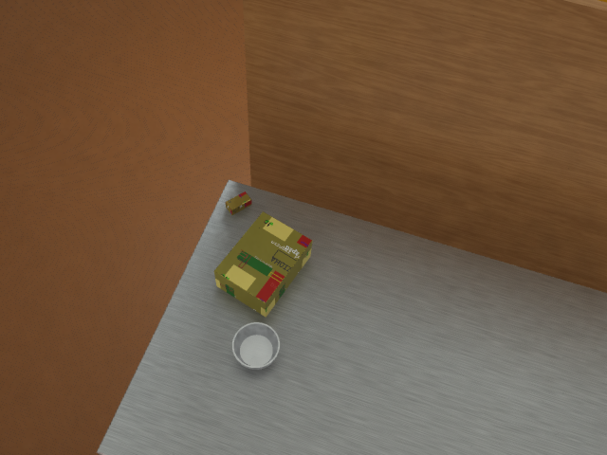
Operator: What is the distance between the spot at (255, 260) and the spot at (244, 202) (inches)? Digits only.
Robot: 6.8
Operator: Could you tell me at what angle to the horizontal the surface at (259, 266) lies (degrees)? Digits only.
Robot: 0
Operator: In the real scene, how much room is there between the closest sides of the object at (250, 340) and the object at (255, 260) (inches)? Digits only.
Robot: 1.1
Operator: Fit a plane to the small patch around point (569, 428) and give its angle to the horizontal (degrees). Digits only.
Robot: 0
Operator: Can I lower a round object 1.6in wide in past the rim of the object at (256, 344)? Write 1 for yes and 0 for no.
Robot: 1
